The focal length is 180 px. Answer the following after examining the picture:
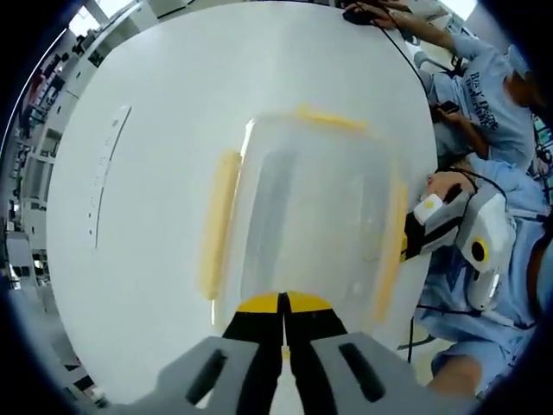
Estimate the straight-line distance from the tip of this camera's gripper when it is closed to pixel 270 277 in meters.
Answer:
0.078

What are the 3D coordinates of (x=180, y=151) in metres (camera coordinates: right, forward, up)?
(-0.139, 0.216, 0.076)

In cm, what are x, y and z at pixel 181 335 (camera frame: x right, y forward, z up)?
(-15.0, 19.0, -19.4)

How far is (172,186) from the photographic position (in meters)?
0.212

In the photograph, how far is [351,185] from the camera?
20.3 cm

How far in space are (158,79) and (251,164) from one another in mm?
303

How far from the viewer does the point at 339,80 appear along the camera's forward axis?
218 mm

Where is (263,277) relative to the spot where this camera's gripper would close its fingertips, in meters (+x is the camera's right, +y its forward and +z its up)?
(-0.017, 0.072, -0.031)

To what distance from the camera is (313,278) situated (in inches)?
7.64

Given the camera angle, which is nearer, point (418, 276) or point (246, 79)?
point (418, 276)

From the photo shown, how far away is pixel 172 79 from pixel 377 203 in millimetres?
401

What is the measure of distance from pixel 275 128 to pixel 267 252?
0.150 metres

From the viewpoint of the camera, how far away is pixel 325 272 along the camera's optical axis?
0.637 ft

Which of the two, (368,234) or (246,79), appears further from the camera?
(246,79)

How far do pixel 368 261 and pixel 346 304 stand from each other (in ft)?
0.195

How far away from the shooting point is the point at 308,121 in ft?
0.697

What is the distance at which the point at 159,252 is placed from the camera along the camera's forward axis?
204 mm

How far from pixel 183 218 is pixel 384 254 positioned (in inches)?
10.06

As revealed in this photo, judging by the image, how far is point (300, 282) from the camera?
0.194 metres

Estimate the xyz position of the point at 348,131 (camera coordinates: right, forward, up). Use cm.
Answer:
(8.7, 20.9, 9.6)

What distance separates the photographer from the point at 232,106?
8.63 inches

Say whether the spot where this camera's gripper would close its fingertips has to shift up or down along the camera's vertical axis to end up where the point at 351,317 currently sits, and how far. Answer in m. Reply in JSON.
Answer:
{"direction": "down", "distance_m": 0.090}

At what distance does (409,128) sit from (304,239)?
0.752ft

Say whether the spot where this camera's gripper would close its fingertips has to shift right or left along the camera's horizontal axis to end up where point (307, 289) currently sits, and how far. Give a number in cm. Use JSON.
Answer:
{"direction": "right", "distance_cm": 3.3}
